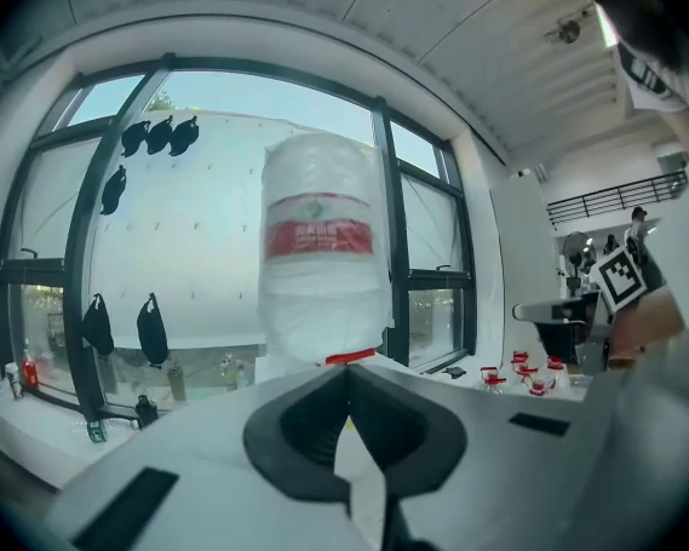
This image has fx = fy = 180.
Query: Judge whether the spot at (400, 348) lies more than 200cm away from the camera.
Result: no
Query: Judge whether the spot at (231, 270) lies more than 60cm away from the camera.
Result: yes
Query: Judge whether the bottle at (321, 263) lies more than 20cm away from the camera.
Result: yes
Query: Judge whether the spot at (431, 342) lies more than 67cm away from the camera.
Result: yes
Query: Judge whether the spot at (436, 315) lies more than 70cm away from the camera.
Result: yes
Query: Judge whether the spot at (411, 137) lies more than 300cm away from the camera.
Result: no
Query: what is distance of the spot at (391, 144) to the camera
Result: 117.5cm
